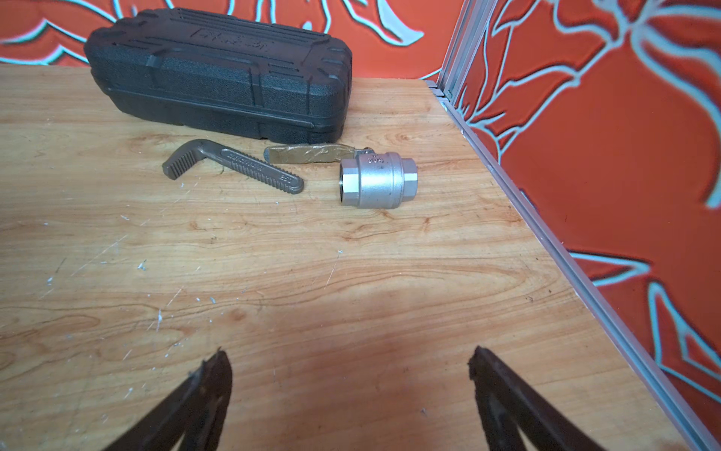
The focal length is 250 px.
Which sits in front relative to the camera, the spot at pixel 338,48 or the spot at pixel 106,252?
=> The spot at pixel 106,252
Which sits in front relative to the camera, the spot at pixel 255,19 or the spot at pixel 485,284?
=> The spot at pixel 485,284
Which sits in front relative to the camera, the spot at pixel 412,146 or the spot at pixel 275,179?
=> The spot at pixel 275,179
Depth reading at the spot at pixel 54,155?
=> 230 mm
